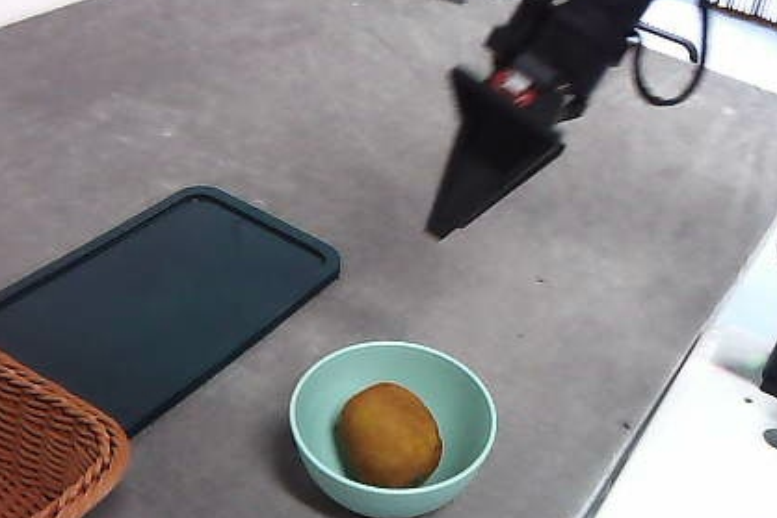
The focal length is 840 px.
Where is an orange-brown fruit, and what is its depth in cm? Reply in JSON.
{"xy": [387, 435], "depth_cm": 48.9}
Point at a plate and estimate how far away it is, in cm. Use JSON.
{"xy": [151, 297], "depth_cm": 61.2}
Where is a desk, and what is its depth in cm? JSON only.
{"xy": [374, 84], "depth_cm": 89.9}
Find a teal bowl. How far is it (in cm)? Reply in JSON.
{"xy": [320, 442], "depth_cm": 51.2}
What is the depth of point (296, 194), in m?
0.736
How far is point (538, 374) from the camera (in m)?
0.604
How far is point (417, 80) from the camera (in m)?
0.918
